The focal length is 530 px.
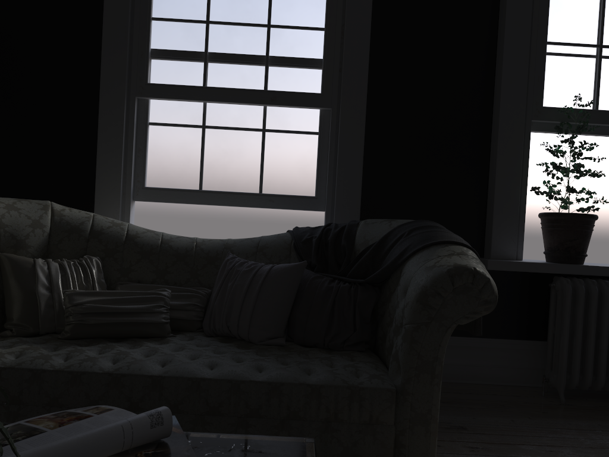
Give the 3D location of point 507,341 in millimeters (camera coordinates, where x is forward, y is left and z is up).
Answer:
(3845, -1481, -749)

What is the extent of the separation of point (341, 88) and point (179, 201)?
54.5 inches

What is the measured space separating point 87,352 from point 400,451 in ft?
4.69

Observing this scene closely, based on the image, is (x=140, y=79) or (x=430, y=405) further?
(x=140, y=79)

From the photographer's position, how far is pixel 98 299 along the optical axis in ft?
8.67

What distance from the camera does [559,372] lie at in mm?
3490

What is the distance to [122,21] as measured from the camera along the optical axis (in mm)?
3619

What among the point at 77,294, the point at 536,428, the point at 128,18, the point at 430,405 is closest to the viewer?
the point at 430,405

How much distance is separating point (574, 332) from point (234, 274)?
7.54ft

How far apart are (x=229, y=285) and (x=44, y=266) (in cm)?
97

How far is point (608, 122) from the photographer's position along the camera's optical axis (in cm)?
371

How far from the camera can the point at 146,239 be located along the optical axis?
3.18 m

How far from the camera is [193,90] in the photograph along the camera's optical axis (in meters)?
3.67

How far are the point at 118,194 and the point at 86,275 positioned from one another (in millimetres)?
924

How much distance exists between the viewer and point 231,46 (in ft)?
12.1

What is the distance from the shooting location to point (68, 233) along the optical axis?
3.05 meters

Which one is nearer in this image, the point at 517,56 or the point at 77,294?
the point at 77,294

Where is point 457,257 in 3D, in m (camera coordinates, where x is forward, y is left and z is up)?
(2.30, -0.67, -0.08)

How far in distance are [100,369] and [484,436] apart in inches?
78.1

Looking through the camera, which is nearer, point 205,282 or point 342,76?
point 205,282

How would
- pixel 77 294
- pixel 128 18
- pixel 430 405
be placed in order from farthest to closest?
pixel 128 18, pixel 77 294, pixel 430 405

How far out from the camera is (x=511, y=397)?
11.6 ft

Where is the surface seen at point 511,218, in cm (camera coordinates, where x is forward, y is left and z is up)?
(369, -145, 14)
